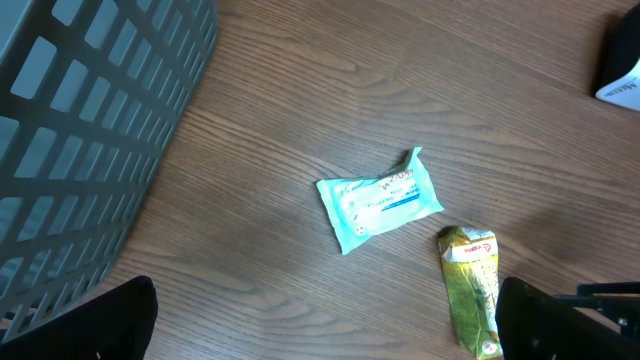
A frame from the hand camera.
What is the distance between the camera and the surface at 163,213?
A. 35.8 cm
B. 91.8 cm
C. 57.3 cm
A. 35.8 cm

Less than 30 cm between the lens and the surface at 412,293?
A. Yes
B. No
B. No

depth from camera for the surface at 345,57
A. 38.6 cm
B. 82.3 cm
A. 38.6 cm

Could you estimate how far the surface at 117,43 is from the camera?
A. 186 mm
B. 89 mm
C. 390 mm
A. 186 mm

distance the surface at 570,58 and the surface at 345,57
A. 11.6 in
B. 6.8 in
A. 11.6 in

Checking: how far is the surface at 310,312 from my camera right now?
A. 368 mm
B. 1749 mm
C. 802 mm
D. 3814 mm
A. 368 mm

